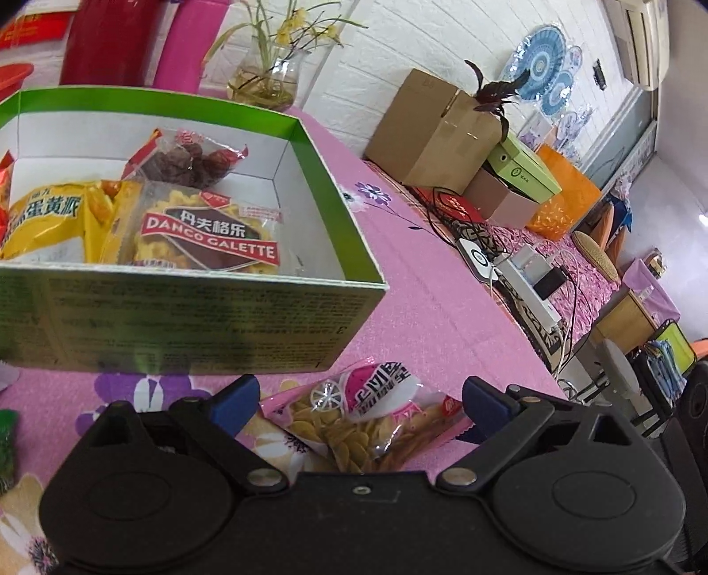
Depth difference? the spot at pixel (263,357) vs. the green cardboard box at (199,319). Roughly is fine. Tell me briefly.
by 0.04 metres
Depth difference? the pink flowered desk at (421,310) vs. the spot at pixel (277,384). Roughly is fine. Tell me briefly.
by 0.10 metres
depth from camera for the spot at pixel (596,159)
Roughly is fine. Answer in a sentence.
I'd say 1.54 metres.
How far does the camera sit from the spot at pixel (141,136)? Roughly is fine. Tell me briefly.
0.20 metres from the camera.
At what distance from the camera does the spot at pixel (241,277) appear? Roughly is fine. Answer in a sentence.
It's 0.10 metres away.
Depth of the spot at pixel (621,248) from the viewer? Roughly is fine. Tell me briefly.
2.38 metres or so.
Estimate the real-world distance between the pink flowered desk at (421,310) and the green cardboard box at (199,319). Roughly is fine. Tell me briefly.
About 0.19 metres.
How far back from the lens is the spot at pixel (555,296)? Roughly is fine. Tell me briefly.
0.69 metres or so.
